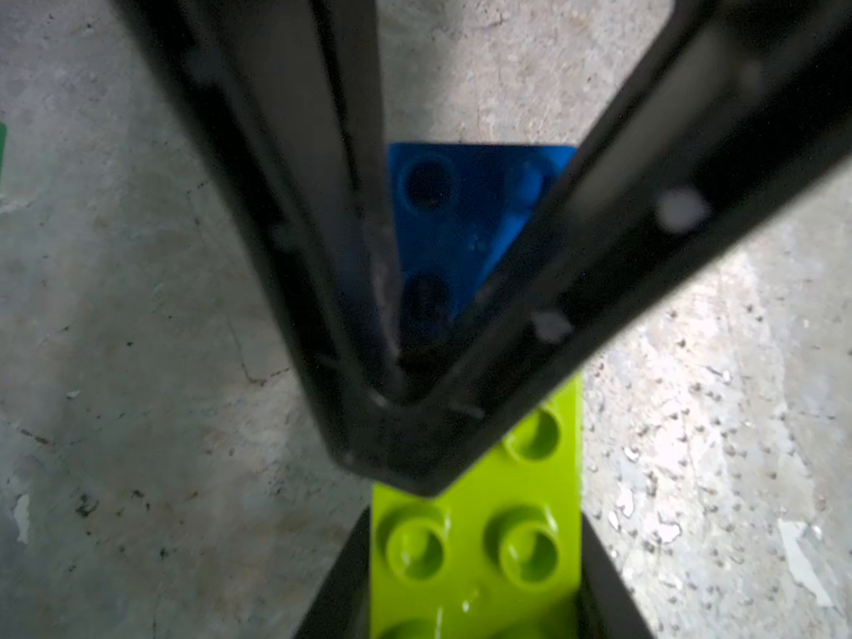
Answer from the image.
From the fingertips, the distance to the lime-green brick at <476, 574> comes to 0.024 m.
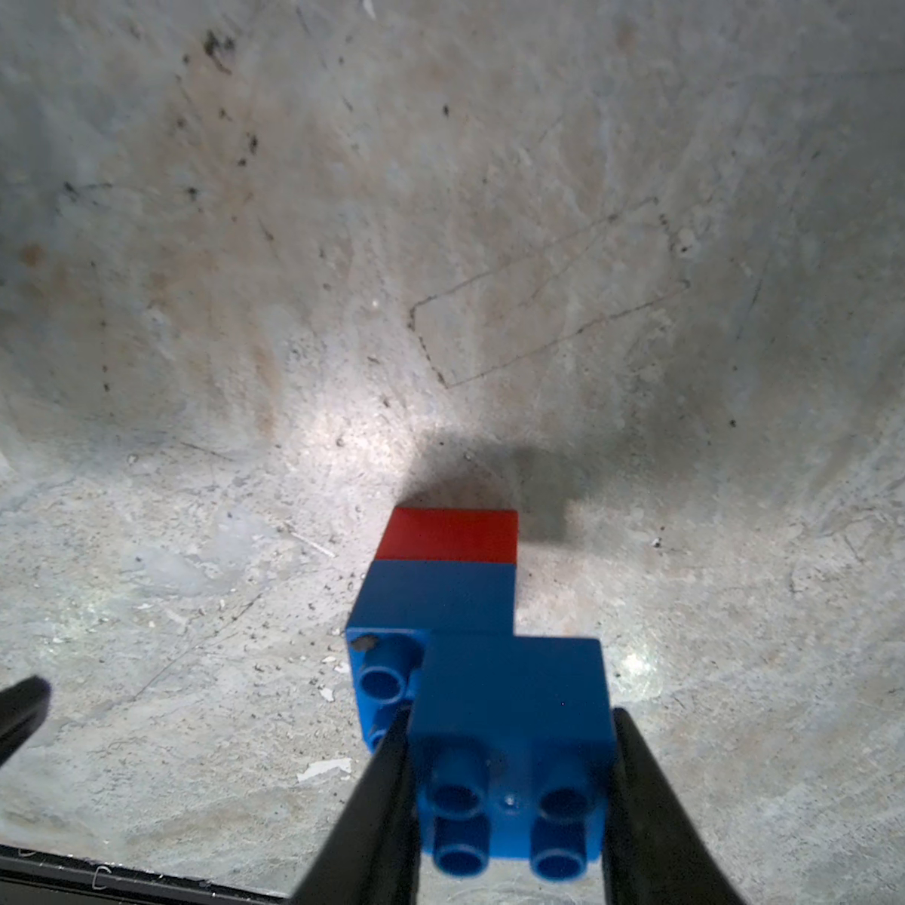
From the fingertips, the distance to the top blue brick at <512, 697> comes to 0.016 m.
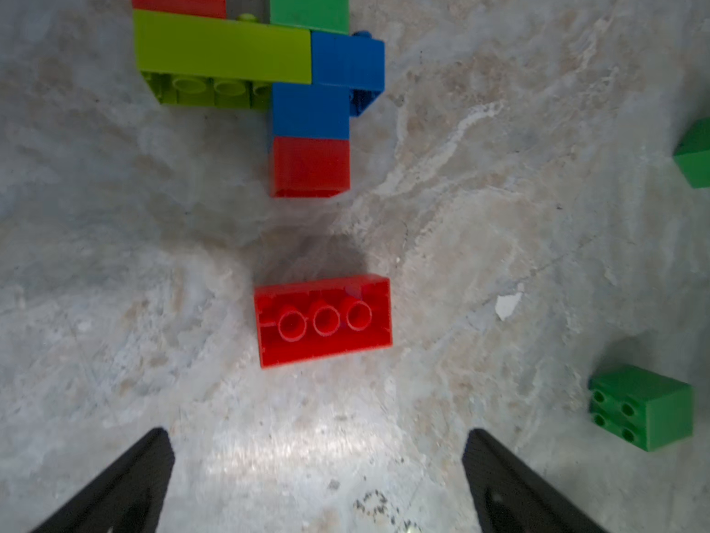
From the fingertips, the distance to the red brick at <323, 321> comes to 0.059 m.
